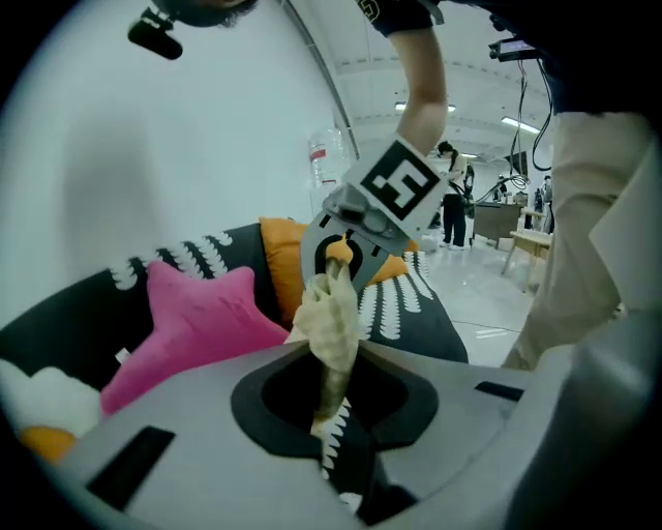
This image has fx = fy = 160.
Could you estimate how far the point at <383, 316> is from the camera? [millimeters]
around 398 mm
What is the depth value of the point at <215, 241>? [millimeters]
around 363 mm
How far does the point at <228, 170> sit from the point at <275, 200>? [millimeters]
around 292 mm
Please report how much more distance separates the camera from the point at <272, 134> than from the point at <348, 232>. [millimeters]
around 477 mm
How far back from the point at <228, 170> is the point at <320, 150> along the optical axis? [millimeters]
around 640 mm
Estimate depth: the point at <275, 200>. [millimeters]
around 718 mm
